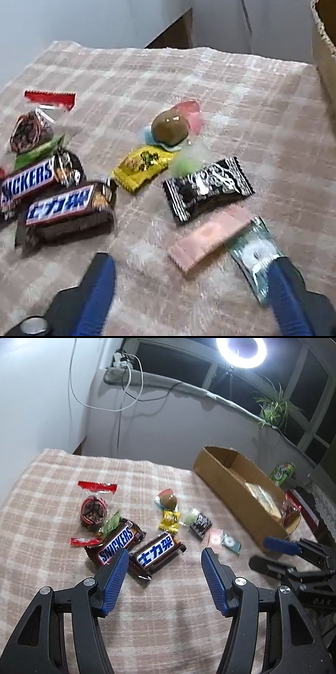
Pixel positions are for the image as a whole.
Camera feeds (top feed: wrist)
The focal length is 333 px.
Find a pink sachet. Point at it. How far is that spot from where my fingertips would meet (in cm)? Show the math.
Where the fingertips would meet: at (191, 269), depth: about 12.9 cm
Pink sachet: at (211, 241), depth: about 17.8 cm
Forward = object depth - fingertip depth = 17.8 - 12.9 = 4.9 cm
Right of the fingertips: about 1.1 cm
Down from the fingertips: about -0.1 cm
Total distance = sqrt(forward^2 + right^2 + down^2) = sqrt(4.9^2 + 1.1^2 + (-0.1)^2) = 5.0 cm
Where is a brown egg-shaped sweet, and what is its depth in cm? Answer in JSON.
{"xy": [170, 128], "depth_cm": 23.2}
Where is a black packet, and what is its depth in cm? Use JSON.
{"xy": [208, 188], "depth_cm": 19.7}
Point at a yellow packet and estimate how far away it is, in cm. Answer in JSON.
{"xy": [141, 163], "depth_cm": 22.0}
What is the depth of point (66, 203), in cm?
19.9
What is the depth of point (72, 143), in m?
0.266
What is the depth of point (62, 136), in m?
0.250
